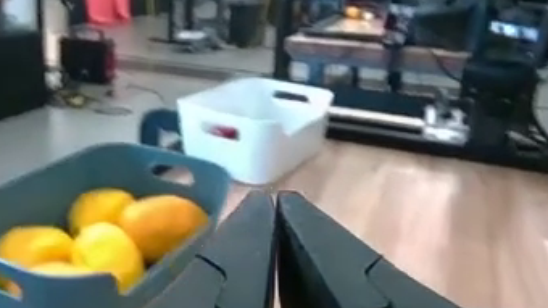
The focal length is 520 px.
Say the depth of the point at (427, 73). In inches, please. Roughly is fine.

67

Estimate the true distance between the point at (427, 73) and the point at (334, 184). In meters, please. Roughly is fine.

1.19

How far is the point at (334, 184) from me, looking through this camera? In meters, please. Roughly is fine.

0.63

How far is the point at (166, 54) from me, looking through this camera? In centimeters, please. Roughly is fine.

538

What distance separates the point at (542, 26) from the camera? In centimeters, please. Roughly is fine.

51

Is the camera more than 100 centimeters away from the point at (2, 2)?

Yes

